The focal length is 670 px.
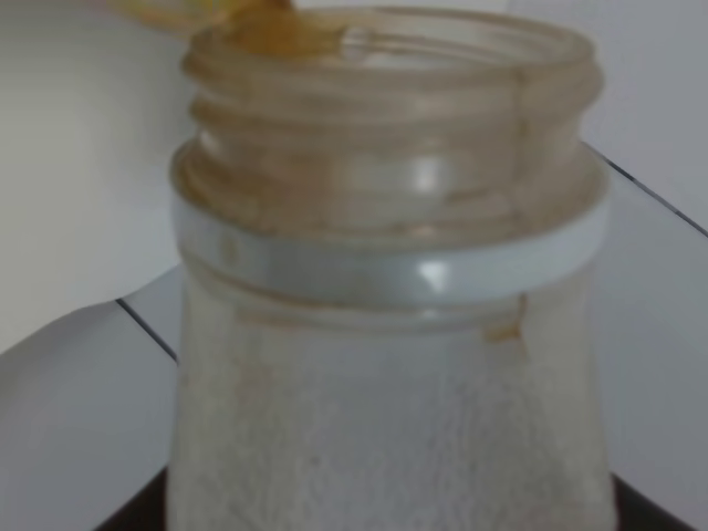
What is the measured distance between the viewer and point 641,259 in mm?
498

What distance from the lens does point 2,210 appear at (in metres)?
0.243

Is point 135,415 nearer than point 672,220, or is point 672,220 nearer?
point 135,415

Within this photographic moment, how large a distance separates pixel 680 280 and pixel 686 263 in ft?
0.058

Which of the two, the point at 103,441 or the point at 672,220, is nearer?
the point at 103,441

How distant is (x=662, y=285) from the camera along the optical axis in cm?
49.1

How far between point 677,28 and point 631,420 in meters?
0.261

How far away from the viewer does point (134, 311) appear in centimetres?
39.6

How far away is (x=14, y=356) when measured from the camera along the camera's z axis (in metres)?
0.382

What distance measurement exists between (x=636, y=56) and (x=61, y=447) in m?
0.446

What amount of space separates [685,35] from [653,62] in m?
0.025

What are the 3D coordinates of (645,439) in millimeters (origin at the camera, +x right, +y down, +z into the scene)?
(179, 108, 423)

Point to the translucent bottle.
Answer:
(387, 277)

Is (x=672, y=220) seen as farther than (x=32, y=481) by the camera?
Yes

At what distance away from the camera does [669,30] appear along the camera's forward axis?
457 mm

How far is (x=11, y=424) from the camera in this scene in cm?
37.6

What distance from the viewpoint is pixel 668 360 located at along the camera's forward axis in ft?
1.505

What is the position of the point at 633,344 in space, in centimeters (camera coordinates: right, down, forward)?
(18.7, 5.3, 45.9)
